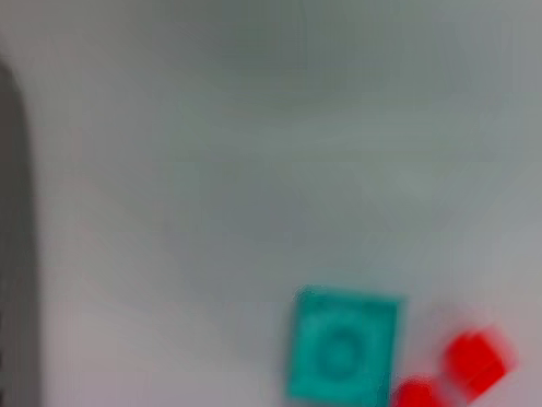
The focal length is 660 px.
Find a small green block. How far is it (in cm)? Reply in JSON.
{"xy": [346, 330], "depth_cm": 21.3}
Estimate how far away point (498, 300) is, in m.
0.22
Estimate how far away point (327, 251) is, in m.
0.22
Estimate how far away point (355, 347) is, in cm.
21.2
